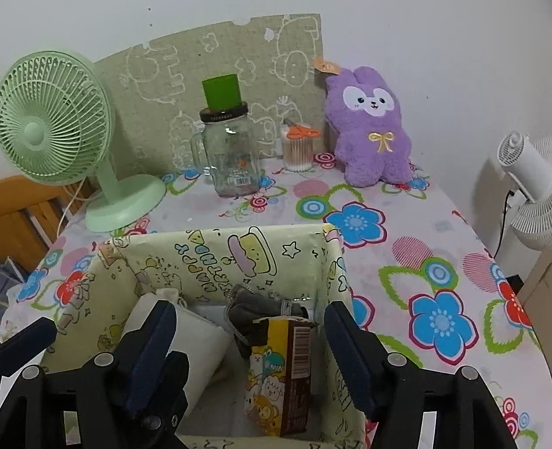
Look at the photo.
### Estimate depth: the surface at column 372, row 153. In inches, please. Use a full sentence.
In this image, the depth of the surface at column 372, row 153 is roughly 15.3 in.

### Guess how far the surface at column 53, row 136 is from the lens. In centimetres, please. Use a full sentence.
Looking through the camera, the surface at column 53, row 136 is about 24.7 cm away.

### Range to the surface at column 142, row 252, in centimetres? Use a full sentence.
Looking through the camera, the surface at column 142, row 252 is about 20.9 cm away.

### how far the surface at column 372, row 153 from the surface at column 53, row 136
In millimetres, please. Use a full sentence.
The actual distance between the surface at column 372, row 153 and the surface at column 53, row 136 is close to 457 mm.

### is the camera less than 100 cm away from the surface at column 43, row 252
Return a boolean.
true

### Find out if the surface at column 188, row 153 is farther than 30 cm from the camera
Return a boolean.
true

